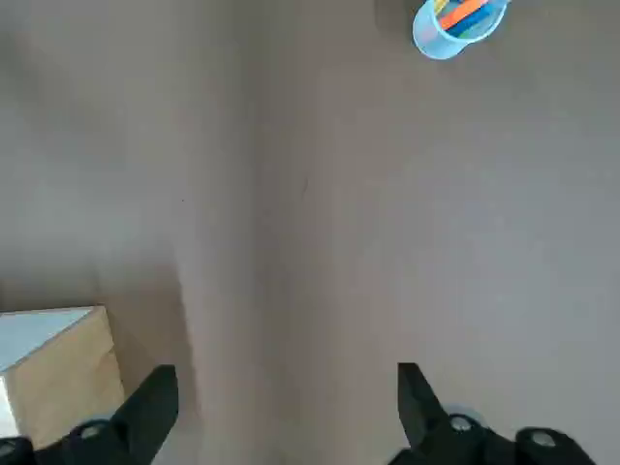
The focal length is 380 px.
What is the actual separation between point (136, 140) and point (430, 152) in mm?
451

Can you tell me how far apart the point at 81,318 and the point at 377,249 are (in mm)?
481

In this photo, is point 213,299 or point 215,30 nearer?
point 215,30

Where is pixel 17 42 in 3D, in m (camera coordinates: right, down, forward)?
(-0.432, -0.283, 0.551)

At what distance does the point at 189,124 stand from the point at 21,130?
264 millimetres

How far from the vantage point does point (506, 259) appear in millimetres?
598

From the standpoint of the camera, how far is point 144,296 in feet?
2.061

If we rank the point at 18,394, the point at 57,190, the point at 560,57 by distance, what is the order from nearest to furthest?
the point at 18,394 < the point at 560,57 < the point at 57,190

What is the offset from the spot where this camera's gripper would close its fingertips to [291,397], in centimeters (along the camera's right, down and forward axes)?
(-2.7, 23.4, 50.4)

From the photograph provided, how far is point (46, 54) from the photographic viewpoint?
55.3 cm

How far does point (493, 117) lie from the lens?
0.555 metres

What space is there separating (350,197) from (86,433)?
0.515m

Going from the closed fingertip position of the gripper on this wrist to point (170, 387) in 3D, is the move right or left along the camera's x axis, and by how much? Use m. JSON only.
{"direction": "left", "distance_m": 0.042}

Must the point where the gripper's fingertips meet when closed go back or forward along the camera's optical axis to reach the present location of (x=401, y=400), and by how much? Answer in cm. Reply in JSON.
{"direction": "back", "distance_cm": 2.7}

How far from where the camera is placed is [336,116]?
1.838 ft

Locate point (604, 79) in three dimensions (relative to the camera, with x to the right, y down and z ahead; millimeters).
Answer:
(424, -223, 540)

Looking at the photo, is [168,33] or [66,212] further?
[66,212]

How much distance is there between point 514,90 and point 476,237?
8.85 inches

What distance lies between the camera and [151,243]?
0.609 meters

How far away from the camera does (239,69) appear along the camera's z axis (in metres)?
0.550

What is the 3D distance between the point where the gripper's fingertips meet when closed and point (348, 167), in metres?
0.453

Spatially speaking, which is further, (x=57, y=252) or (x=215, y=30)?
(x=57, y=252)

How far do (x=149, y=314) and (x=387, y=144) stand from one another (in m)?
0.480

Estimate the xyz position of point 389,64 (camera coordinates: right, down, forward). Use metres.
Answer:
(0.114, -0.247, 0.543)

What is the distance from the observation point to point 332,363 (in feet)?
2.113

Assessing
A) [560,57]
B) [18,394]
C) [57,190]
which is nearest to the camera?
[18,394]

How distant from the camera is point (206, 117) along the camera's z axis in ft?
1.855
